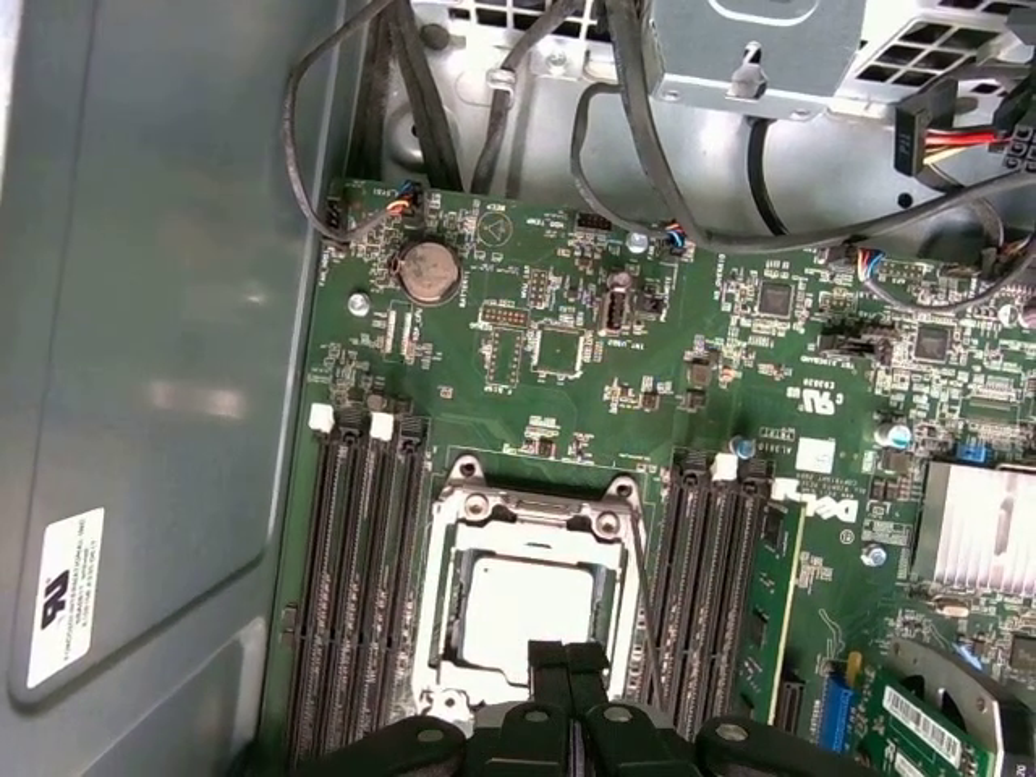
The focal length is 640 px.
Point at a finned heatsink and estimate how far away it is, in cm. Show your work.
Location: (978, 526)
Edges: (973, 587), (982, 466)
Size in pixels = √((982 - 973)² + (587 - 466)²) = 121 px
Actual size ≈ 4.2 cm
Depth = focal length · actual size / size in pixels = 640 · 4.2 / 121 = 22.2 cm
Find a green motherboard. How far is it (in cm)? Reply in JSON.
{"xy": [551, 350], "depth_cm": 22.8}
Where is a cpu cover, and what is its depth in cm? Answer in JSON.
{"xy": [436, 624], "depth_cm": 22.8}
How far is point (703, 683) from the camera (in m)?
0.227
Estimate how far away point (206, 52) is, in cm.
14.1
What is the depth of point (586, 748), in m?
0.106
